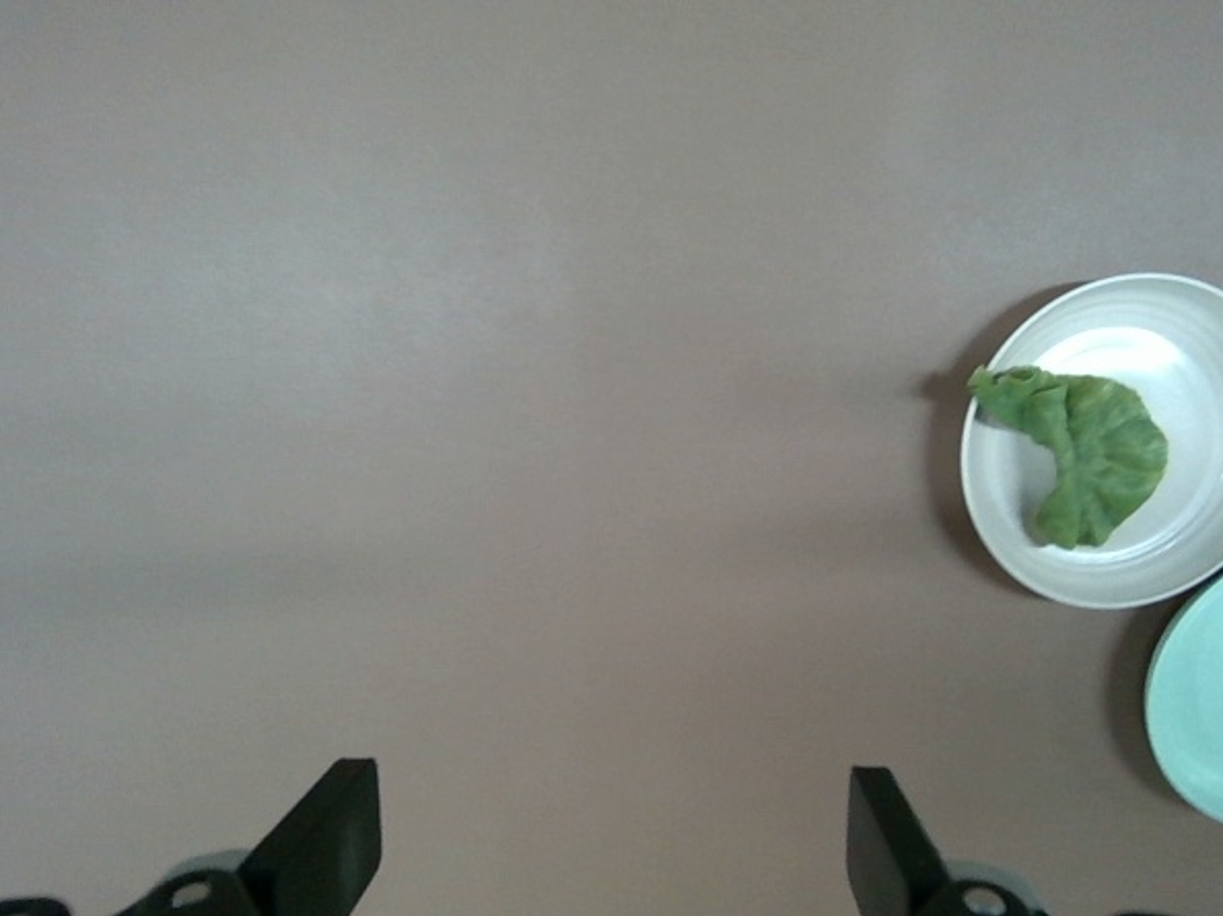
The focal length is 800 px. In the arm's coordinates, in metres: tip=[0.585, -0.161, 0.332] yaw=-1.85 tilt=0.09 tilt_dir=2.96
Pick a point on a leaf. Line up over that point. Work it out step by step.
Leaf: at (1079, 451)
Where the gripper would land: (644, 506)
Gap right in the picture ≈ 0.262 m
Gap up in the picture ≈ 0.032 m
Picture right, in the arm's axes = (cos(yaw), sin(yaw)) = (cos(-1.85), sin(-1.85)) = (-0.276, -0.961)
Picture up, in the arm's axes = (-sin(yaw), cos(yaw)) = (0.961, -0.276)
Move = gap right × picture right + gap up × picture up = 0.262 × (-0.276, -0.961) + 0.032 × (0.961, -0.276) = (-0.042, -0.261) m
Target = tip + move = (0.585, -0.161) + (-0.042, -0.261) = (0.543, -0.422) m
Distance to move = √((-0.042)² + (-0.261)²) = 0.264 m
Lined up already (within 0.02 m)? 0.264 ≥ 0.02, so no
